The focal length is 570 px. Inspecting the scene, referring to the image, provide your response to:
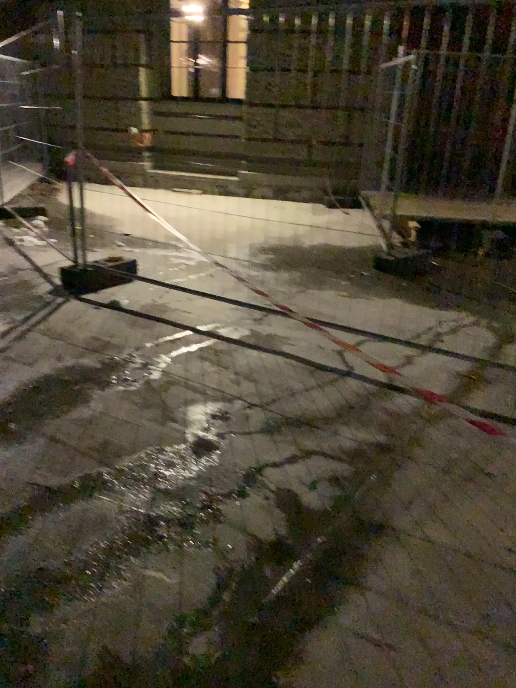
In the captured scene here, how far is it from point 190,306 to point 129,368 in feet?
3.59

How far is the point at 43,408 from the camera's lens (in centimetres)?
275

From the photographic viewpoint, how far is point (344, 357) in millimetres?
3557

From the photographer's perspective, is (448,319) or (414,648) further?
(448,319)

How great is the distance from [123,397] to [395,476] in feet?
4.56

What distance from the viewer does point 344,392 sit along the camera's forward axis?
10.2ft

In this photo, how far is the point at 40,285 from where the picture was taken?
4.62 metres

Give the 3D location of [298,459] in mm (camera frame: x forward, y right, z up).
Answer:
(2477, 179, -533)

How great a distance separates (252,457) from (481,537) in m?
0.95

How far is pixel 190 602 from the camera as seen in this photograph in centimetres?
171

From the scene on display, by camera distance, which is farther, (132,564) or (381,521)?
(381,521)

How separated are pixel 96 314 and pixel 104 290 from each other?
532 millimetres

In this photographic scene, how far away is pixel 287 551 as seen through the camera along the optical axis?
1954mm

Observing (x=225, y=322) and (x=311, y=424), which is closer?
(x=311, y=424)

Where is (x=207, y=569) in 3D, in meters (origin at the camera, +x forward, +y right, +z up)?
(1.85, -0.16, -0.75)

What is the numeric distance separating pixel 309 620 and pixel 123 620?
0.54 m

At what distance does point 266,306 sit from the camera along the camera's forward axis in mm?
4297

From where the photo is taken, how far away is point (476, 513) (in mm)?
2193

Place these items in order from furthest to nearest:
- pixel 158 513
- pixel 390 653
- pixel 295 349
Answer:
1. pixel 295 349
2. pixel 158 513
3. pixel 390 653

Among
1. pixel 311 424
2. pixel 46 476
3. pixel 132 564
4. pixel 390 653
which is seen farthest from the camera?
pixel 311 424

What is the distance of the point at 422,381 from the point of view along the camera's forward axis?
3303mm

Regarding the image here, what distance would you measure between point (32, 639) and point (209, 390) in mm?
1624

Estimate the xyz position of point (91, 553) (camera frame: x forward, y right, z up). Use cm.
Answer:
(187, -54, -71)
